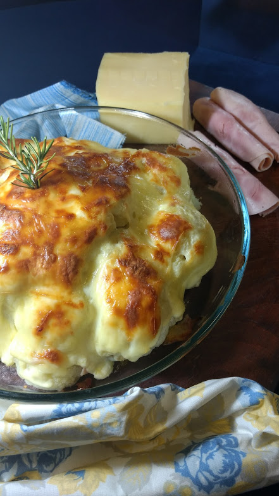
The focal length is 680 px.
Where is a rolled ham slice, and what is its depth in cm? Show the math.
Pixel: (231, 134)
Opposite edges: (195, 102), (269, 166)
Apparent size = √((269 − 195)² + (166 − 102)²) = 98 px
Physical size ≈ 9.9 cm
Distance = focal length × physical size ÷ apparent size = 680 × 9.9 ÷ 98 = 68.7 cm
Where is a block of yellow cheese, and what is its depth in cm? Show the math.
Pixel: (147, 87)
Opposite edges: (99, 71), (188, 102)
Apparent size = √((188 − 99)² + (102 − 71)²) = 94 px
Physical size ≈ 9.6 cm
Distance = focal length × physical size ÷ apparent size = 680 × 9.6 ÷ 94 = 69.4 cm
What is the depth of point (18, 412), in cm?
46.6
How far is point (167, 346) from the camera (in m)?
0.49
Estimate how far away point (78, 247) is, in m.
0.46
